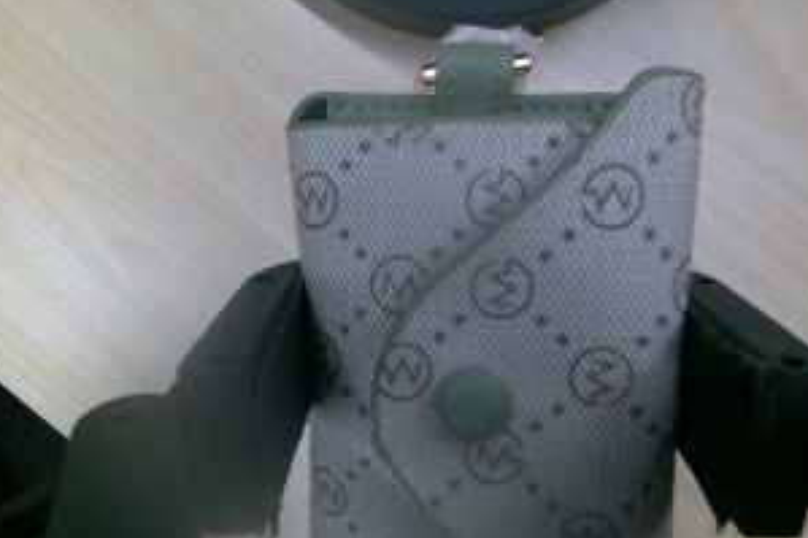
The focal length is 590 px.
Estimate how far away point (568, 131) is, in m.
0.076
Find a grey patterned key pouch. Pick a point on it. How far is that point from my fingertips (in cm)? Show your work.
Where the fingertips would meet: at (469, 301), depth ≈ 11.2 cm
Grey patterned key pouch: at (498, 204), depth ≈ 7.9 cm
Ahead = object depth − fingertip depth = 7.9 − 11.2 = -3.3 cm
Right of the fingertips ≈ 0.1 cm
Down from the fingertips ≈ -1.5 cm
Distance = √(ahead² + right² + down²) = √((-3.3)² + 0.1² + (-1.5)²) = 3.6 cm
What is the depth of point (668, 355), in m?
0.080
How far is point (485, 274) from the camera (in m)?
0.077
